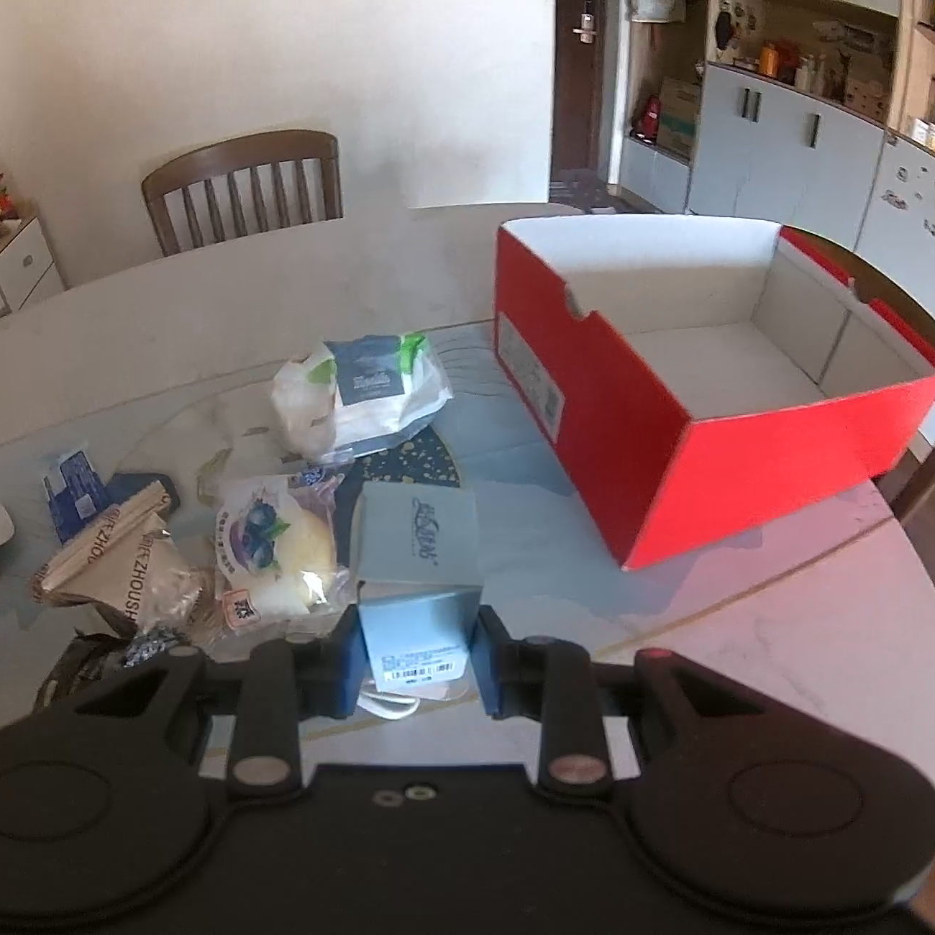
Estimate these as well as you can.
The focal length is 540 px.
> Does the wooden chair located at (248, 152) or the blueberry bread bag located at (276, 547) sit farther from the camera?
the wooden chair
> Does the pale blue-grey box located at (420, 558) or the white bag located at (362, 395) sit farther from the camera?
the white bag
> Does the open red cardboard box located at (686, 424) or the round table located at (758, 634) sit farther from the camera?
the round table
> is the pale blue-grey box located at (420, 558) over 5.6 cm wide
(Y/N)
N
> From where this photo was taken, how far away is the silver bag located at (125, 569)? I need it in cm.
~23.1 cm
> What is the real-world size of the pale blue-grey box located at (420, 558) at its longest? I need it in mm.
~52 mm
